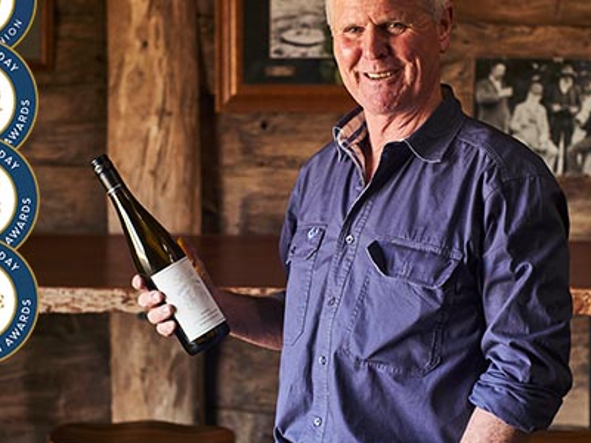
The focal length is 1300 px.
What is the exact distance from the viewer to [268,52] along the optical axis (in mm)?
3414

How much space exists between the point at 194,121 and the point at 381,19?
1701 millimetres

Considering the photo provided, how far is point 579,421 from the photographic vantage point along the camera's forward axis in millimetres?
3509

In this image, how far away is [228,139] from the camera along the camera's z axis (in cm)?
348

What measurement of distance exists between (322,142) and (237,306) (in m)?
1.45

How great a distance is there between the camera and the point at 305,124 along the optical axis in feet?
11.4

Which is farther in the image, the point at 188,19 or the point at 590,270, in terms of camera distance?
the point at 188,19

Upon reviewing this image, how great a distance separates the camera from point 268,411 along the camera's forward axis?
3.50 metres

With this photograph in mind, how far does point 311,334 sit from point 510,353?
11.9 inches

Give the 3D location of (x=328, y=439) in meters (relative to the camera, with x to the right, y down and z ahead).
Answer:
(0.04, 0.29, 1.74)

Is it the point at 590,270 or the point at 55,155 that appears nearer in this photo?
the point at 590,270

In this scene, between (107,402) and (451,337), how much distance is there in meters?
1.96

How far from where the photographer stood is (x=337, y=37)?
1.80m

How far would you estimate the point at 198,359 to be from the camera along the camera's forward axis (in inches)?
135

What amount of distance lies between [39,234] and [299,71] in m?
0.81

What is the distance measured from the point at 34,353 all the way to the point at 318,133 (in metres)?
0.97

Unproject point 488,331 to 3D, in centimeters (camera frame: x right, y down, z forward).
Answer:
(25, 14, 165)

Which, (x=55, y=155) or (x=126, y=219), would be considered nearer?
(x=126, y=219)

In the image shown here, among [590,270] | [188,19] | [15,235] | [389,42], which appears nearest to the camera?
[389,42]

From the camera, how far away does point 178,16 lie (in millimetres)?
3367

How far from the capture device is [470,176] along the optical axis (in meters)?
1.69

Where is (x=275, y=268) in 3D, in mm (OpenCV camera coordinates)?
(-42, 98, 2738)

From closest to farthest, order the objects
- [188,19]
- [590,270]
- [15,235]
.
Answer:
[15,235] → [590,270] → [188,19]
